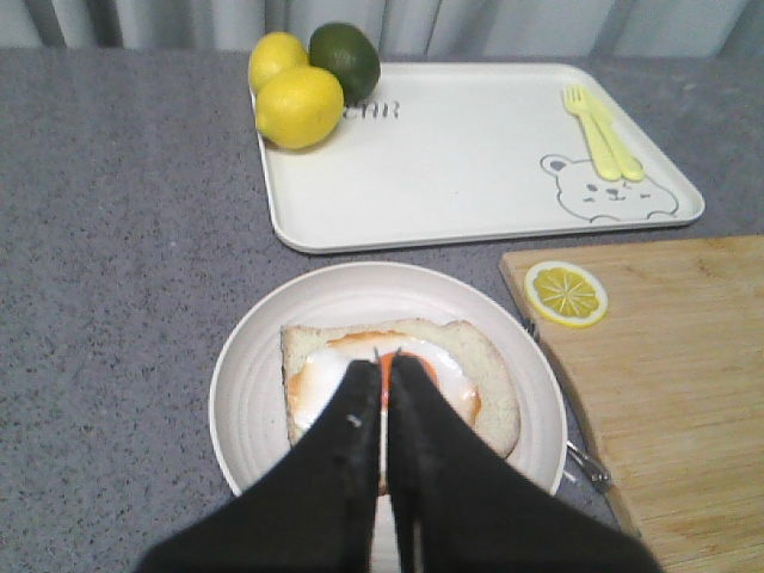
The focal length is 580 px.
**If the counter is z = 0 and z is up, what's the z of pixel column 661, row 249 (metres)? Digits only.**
0.017

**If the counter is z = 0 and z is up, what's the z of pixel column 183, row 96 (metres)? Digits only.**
0.000

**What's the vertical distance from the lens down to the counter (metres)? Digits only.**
0.314

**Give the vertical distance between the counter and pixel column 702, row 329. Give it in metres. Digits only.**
0.016

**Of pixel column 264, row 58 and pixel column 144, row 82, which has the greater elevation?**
pixel column 264, row 58

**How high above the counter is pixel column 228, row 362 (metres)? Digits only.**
0.021

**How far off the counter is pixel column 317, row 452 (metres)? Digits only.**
0.235

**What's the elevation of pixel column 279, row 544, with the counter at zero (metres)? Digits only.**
0.248

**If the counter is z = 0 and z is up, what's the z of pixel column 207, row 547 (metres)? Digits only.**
0.247

